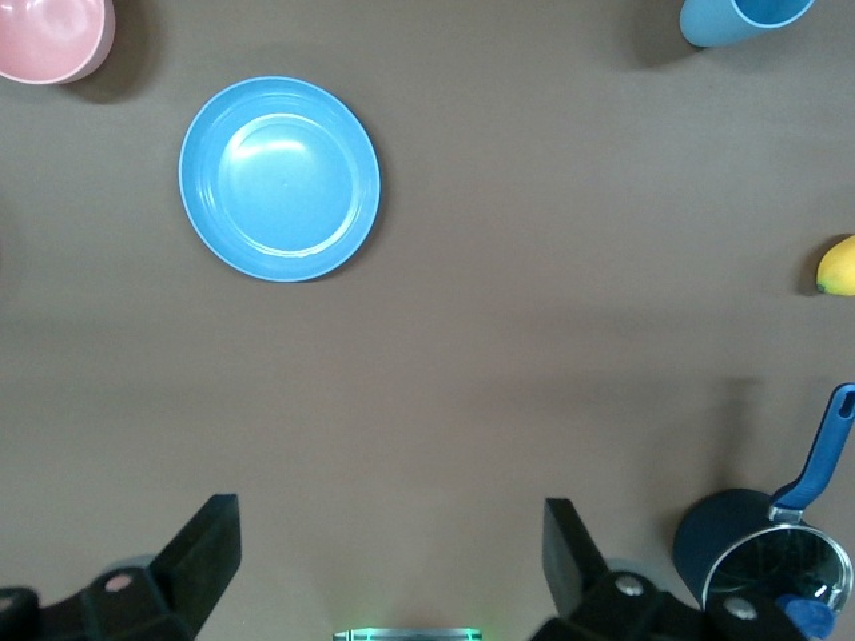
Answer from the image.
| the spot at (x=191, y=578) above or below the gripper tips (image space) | below |
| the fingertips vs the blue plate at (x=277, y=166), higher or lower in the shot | lower |
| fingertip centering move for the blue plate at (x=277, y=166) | 14.2 centimeters left, then 17.6 centimeters up |
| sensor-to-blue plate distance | 52.6 centimeters |
